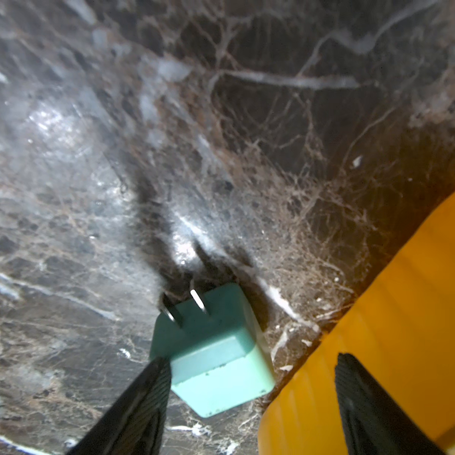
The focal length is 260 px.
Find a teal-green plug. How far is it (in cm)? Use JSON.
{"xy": [211, 340], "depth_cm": 9.5}
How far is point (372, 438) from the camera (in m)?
0.07
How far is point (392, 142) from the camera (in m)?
0.10
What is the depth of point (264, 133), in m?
0.09
